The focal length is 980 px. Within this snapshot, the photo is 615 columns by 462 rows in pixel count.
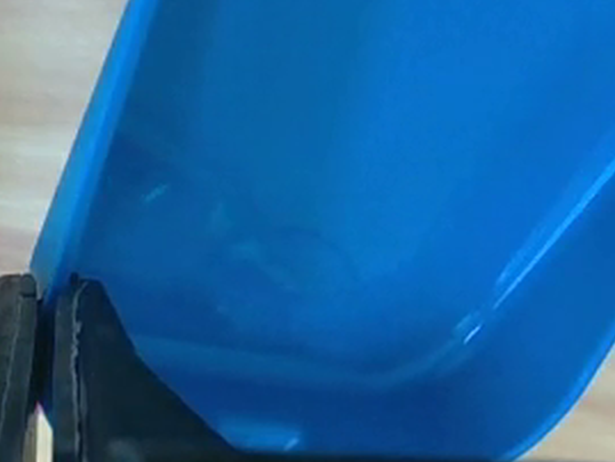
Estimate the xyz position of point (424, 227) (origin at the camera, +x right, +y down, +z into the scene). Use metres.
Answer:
(0.021, -0.001, 0.203)

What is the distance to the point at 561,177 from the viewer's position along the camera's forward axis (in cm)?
21.2

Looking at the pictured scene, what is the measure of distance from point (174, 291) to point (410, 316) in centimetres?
5.2

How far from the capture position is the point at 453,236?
0.677 feet

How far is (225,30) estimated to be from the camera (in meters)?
0.172

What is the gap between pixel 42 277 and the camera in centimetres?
13.7

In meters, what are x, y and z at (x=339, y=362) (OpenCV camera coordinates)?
(0.005, 0.025, 0.200)

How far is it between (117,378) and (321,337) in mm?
98

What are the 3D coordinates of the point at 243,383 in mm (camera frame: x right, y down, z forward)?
(-12, 28, 186)

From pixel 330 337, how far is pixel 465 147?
0.045 meters

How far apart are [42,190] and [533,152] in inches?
4.35

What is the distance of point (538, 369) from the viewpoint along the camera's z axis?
0.213 metres

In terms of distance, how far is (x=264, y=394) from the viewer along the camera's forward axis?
18.8 cm

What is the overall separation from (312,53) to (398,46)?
1.7 cm

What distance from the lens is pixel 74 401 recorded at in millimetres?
95

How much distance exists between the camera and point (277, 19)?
0.579 ft

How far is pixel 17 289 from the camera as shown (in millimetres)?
133

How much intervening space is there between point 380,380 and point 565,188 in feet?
0.173
